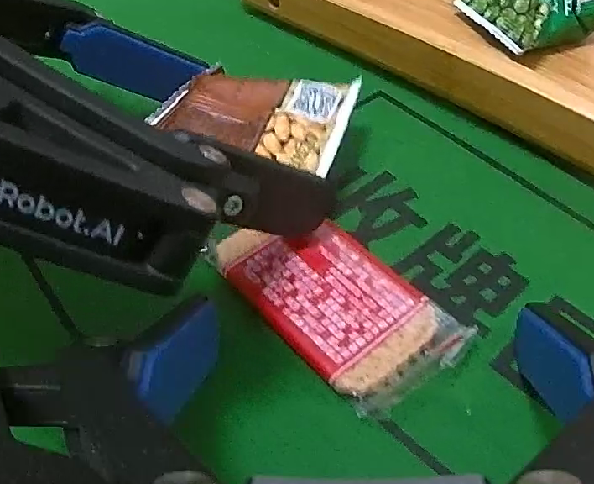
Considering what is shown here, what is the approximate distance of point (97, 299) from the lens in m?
0.18

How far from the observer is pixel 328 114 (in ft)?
0.66

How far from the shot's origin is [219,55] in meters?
0.27

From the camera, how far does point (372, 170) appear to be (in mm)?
213

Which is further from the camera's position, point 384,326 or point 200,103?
point 200,103

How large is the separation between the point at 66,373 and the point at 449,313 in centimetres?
11.5

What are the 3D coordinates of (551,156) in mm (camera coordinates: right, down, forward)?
(91, -29, 210)

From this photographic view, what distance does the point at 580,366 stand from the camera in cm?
10.3

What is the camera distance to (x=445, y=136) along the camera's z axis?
0.22 m

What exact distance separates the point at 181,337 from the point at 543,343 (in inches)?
2.84

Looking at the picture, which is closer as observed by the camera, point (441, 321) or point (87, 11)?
point (441, 321)

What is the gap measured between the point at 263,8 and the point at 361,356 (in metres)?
0.18

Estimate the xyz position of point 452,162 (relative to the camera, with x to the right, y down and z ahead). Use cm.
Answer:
(5.4, -2.7, 21.3)

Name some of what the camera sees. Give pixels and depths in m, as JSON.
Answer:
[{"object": "red cracker packet", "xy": [336, 305], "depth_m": 0.170}]

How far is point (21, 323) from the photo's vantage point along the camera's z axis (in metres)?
0.18

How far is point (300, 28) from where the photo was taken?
268 mm

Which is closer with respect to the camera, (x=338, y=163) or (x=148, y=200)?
(x=148, y=200)

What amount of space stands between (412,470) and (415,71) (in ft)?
0.49
